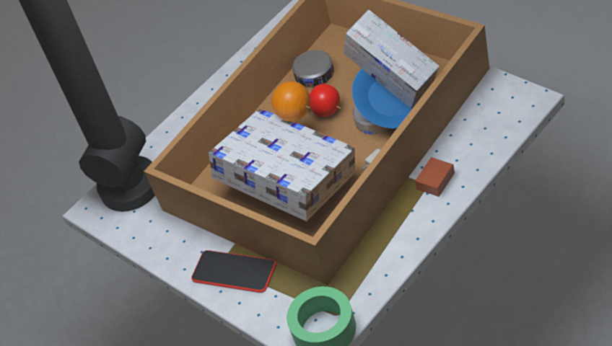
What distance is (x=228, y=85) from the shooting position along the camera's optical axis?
7.487 feet

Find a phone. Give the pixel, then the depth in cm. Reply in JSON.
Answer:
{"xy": [234, 271], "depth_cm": 211.5}

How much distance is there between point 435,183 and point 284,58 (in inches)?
18.92

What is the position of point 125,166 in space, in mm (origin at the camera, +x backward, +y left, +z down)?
(-2192, 346, -12)

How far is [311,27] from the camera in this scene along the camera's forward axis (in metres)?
2.460

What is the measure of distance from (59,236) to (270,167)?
1227 millimetres

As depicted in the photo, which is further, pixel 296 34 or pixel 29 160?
pixel 29 160

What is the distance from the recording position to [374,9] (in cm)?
239.2

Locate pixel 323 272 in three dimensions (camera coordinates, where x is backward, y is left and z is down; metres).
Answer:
(-2.031, -0.031, 0.176)

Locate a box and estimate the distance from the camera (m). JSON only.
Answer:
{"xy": [390, 58], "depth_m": 2.172}

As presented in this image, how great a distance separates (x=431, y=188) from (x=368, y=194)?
5.29 inches

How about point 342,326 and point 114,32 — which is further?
point 114,32

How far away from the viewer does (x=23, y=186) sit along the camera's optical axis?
10.883 ft

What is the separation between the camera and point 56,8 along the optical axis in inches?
75.85

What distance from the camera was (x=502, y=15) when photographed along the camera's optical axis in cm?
338.1

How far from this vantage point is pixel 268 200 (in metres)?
2.127

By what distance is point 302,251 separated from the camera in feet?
6.634

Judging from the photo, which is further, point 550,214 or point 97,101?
point 550,214

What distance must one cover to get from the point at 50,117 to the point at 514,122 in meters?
1.732
